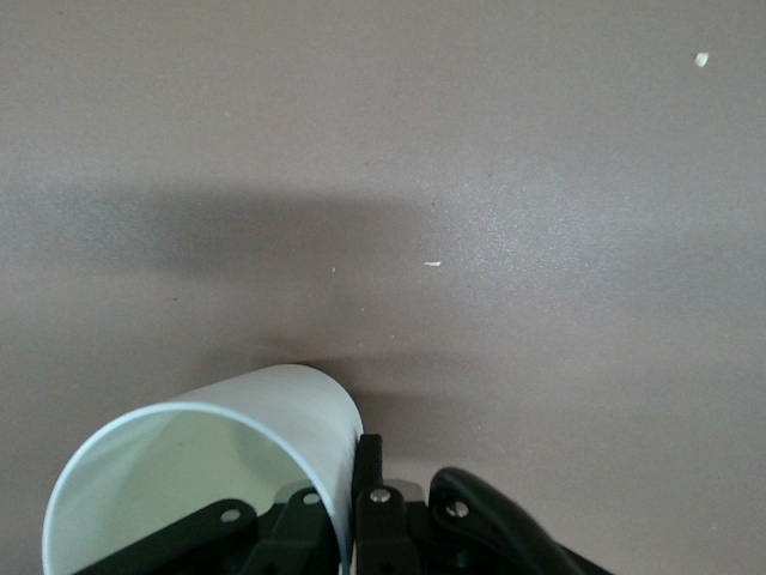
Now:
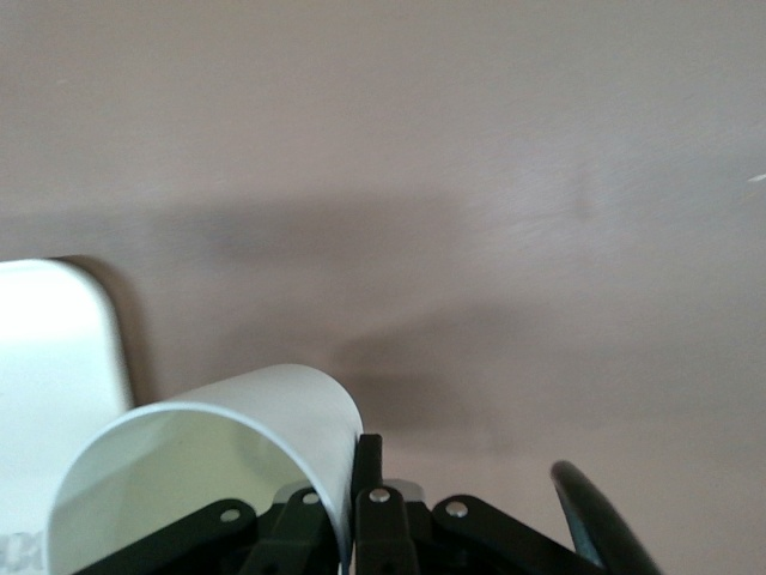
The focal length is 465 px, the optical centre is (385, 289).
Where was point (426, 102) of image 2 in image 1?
[83, 113]
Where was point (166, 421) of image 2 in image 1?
moved
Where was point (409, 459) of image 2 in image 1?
[28, 522]
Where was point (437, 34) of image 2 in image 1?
[102, 38]
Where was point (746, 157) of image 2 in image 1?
[427, 237]
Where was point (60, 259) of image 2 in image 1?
out of view
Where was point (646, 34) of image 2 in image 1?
[332, 83]
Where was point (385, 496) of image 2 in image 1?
on the gripper
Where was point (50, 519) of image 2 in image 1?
moved
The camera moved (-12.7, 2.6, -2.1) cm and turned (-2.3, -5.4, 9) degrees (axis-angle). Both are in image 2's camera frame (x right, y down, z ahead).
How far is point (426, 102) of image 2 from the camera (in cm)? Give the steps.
Same point in image 1: (83, 113)
Lens distortion: small
Corrected for the turn = (83, 113) rotated by (2.3, 5.4, -9) degrees = (115, 146)
Shift in x = 115 - 426 = -311 px
Pixels from centre = 115 - 385 = -270 px
Depth = (focal length * move right - pixels from centre * move ahead) / shift = (465 * (-12.7) - (-270) * (-2.1)) / (-311) = (-5905.5 - 567) / (-311) = -6472.5 / (-311) = 20.8 cm
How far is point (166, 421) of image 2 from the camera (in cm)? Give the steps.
Same point in image 1: it moved, so can't triangulate
Depth ~ 14.6 cm
